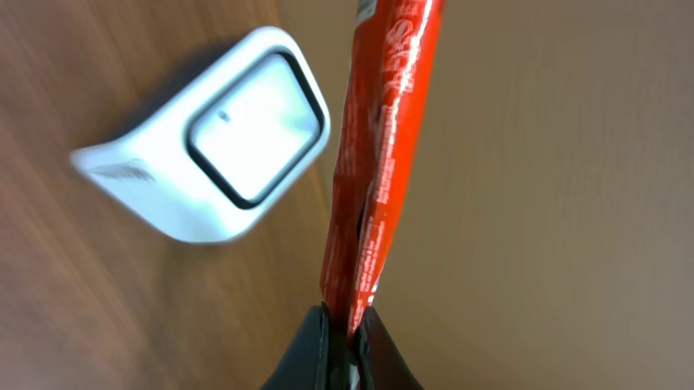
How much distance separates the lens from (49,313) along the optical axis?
0.186 meters

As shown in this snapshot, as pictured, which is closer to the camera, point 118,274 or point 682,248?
point 118,274

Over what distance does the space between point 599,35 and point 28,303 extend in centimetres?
37.5

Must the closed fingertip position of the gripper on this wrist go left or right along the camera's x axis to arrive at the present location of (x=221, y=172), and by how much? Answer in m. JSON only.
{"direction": "left", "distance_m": 0.069}

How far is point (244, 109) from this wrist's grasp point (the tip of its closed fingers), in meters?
0.146

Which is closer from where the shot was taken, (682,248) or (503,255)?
(682,248)

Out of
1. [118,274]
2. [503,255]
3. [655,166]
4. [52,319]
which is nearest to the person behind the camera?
[52,319]

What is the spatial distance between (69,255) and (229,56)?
141 millimetres

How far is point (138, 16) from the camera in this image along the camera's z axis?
0.711ft

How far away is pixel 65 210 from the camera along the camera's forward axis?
0.190 m

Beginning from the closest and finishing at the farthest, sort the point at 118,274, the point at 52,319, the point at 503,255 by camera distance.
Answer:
the point at 52,319, the point at 118,274, the point at 503,255

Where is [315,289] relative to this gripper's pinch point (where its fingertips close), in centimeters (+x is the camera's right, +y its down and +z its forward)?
(-3.3, 7.7, 31.5)

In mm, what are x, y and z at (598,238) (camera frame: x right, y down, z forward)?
(217, 38, 296)

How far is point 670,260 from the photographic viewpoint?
0.278 m

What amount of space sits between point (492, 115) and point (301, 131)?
163mm

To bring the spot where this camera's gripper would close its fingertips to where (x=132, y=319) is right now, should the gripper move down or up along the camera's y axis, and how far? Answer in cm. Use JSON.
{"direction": "down", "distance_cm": 4.6}

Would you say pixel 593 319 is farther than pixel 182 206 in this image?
Yes

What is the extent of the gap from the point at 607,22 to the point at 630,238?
0.171m

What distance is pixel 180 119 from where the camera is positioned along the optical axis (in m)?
0.177

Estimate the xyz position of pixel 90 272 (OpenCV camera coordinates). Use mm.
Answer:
(-147, 45, 202)

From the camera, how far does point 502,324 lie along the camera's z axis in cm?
39.1

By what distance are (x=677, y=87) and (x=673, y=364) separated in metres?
0.255

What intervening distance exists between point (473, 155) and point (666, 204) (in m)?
0.143

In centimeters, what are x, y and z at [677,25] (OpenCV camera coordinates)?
(20.5, -10.4, 21.5)

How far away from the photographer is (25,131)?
0.173 metres

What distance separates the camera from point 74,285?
0.641 feet

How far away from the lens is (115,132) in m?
0.210
